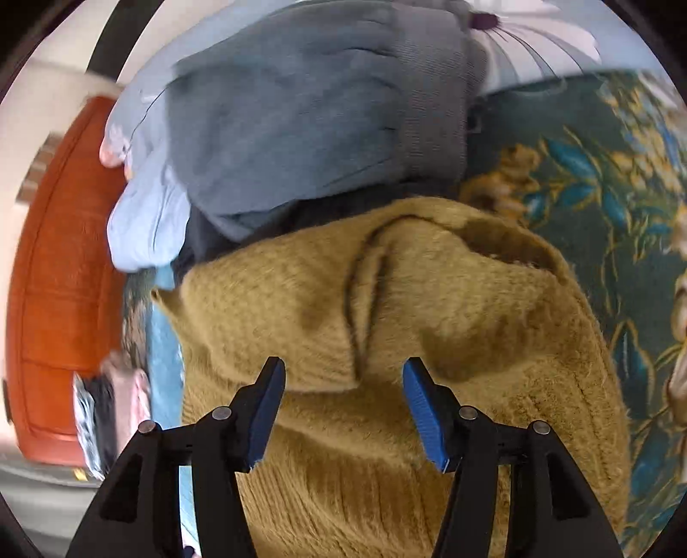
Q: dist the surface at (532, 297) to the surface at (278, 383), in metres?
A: Approx. 0.118 m.
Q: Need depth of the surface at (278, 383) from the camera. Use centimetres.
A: Approx. 10.0 cm.
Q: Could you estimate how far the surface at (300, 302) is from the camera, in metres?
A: Approx. 0.125 m.
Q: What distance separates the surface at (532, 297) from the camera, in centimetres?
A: Approx. 9.8 cm.
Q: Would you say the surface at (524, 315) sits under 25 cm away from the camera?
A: Yes.
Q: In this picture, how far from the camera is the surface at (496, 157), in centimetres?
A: Approx. 12.2 cm.
